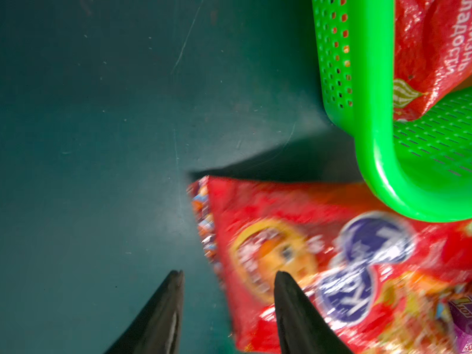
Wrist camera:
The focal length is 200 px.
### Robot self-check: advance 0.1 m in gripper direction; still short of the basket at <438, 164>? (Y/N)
N

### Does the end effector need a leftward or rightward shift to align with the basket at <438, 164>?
right

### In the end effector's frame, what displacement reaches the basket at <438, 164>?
right by 0.133 m, up by 0.036 m, forward by 0.053 m

